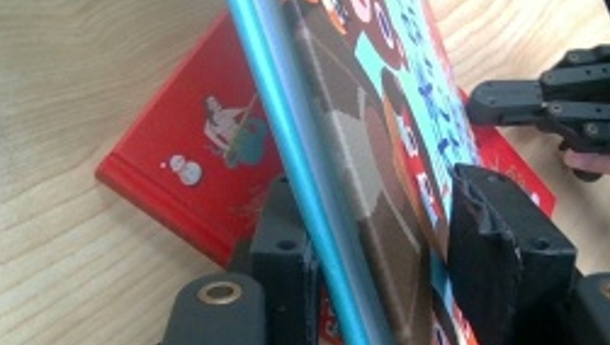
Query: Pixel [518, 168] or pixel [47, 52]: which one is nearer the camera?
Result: That's pixel [47, 52].
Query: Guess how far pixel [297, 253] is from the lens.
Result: Depth: 7.7cm.
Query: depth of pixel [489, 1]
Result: I'd estimate 38.1cm.
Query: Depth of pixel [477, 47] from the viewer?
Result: Around 36.2cm.
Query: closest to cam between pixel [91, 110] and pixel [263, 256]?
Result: Should be pixel [263, 256].
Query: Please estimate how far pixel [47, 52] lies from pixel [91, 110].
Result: ~2.5cm
